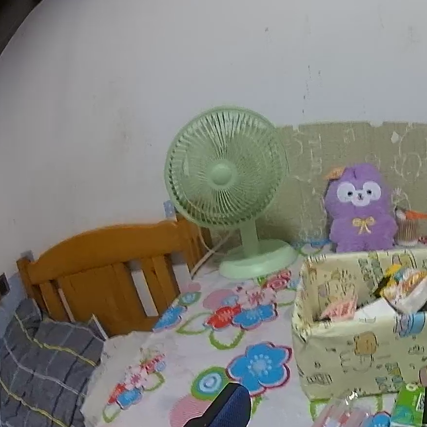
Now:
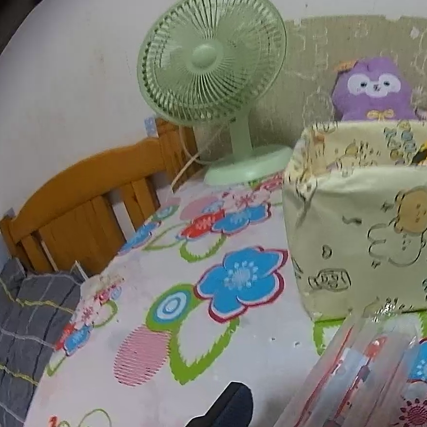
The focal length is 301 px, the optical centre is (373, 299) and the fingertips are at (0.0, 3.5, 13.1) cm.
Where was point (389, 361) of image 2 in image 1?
[352, 425]
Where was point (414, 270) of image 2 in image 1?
[369, 373]
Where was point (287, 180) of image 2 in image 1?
[294, 327]
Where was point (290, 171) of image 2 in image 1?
[296, 319]
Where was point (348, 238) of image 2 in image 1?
[329, 358]
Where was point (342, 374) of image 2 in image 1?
out of view
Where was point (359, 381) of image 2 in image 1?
out of view
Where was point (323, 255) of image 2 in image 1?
[315, 366]
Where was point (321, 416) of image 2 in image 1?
out of view
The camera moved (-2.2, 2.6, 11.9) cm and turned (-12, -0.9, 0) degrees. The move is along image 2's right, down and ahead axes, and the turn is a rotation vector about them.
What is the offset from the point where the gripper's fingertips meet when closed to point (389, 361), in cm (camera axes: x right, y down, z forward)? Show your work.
Same point in image 1: (352, 425)
Lens distortion: small
Corrected for the turn = (352, 425) rotated by (12, 0.9, 0) degrees = (358, 356)
Shift in x = 358 − 389 = -31 px
Pixels from centre = 358 − 373 = -15 px
Depth = (focal length × move right − pixels from centre × move ahead) / shift = (301 × (-2.2) − (-15) × 11.9) / (-31) = (-662.2 − (-178.5)) / (-31) = -483.7 / (-31) = 15.6 cm
Right of the camera = (x − centre x) × depth / focal length = (389 − 373) × 15.6 / 301 = 0.8 cm
Down from the camera = (y − centre y) × depth / focal length = (361 − 299) × 15.6 / 301 = 3.2 cm
Offset = (right, down, depth) − fingertips = (0.8, 3.2, 15.6) − (0.0, 3.5, 13.1) = (0.8, -0.3, 2.5) cm
Between the fingers? no
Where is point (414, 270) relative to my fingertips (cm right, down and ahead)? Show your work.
Same point in image 1: (369, 373)
Lens distortion: small
Corrected for the turn = (369, 373) rotated by (12, 0.9, 0) degrees = (374, 309)
Shift in x = 374 − 414 = -40 px
Pixels from centre = 374 − 373 = 1 px
Depth = (focal length × move right − pixels from centre × move ahead) / shift = (301 × (-2.2) − 1 × 11.9) / (-40) = (-662.2 − 11.9) / (-40) = -674.1 / (-40) = 16.9 cm
Right of the camera = (x − centre x) × depth / focal length = (414 − 373) × 16.9 / 301 = 2.3 cm
Down from the camera = (y − centre y) × depth / focal length = (270 − 299) × 16.9 / 301 = -1.6 cm
Offset = (right, down, depth) − fingertips = (2.3, -1.6, 16.9) − (0.0, 3.5, 13.1) = (2.3, -5.1, 3.8) cm
Between the fingers? no
